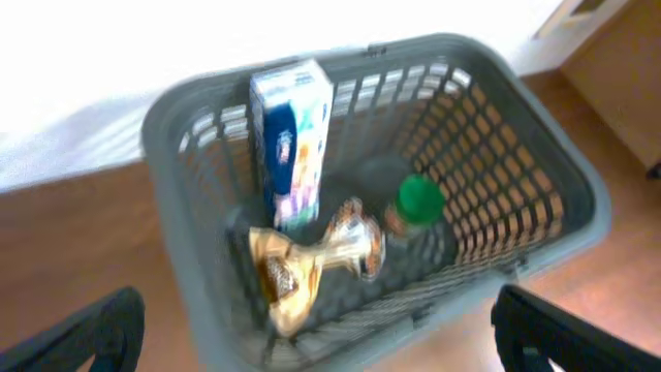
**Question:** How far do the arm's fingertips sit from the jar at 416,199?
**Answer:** Something like 40.2 cm.

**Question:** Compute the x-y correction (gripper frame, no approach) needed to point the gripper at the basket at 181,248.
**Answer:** To center the basket at 181,248 on the tool axis, the gripper moves 11.7 cm to the left and 8.6 cm down.

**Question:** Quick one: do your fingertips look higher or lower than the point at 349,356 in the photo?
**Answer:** The fingertips are higher in the photo.

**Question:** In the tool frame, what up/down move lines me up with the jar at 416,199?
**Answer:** The up/down offset of the jar at 416,199 from the tool axis, in gripper coordinates, is 15.5 cm down.

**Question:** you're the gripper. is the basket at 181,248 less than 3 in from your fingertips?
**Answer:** No.

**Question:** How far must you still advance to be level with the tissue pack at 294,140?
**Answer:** Looks like 28.2 cm.

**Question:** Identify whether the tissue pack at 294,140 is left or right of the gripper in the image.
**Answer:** Going by the photo, left.

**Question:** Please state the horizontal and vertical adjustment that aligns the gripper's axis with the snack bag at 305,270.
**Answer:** In the tool frame, pointing the fingers straight at the snack bag at 305,270 calls for a shift of 3.8 cm to the left and 25.3 cm down.

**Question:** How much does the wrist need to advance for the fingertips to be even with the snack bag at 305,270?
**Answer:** 31.5 cm forward.

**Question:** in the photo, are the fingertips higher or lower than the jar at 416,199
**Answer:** In the photo, the fingertips appear lower than the jar at 416,199.

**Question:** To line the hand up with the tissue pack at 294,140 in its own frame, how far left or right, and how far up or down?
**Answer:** The gripper should go 4.0 cm to the left and 4.4 cm down.

